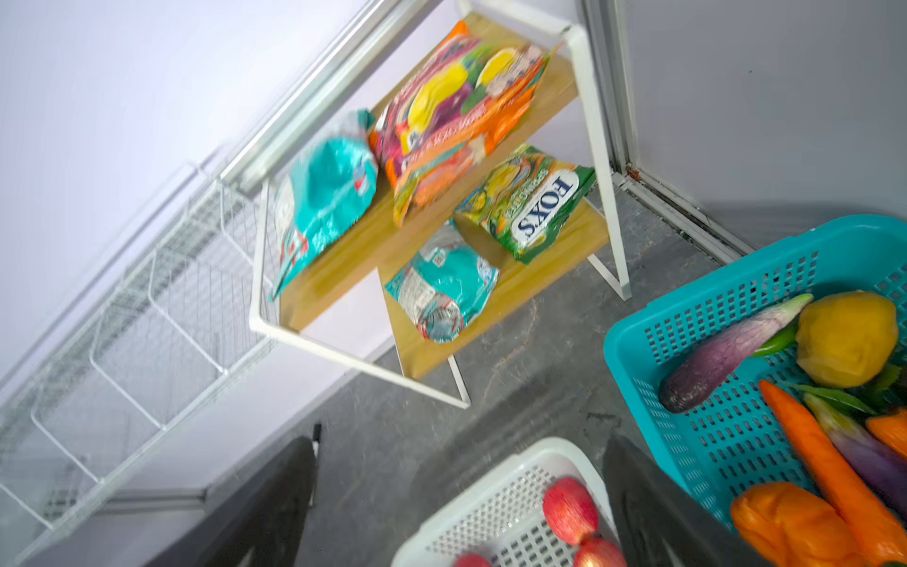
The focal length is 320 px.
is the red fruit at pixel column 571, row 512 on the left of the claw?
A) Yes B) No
B)
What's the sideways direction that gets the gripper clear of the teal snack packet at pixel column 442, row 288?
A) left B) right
B)
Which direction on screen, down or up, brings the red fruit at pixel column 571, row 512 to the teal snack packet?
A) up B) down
A)
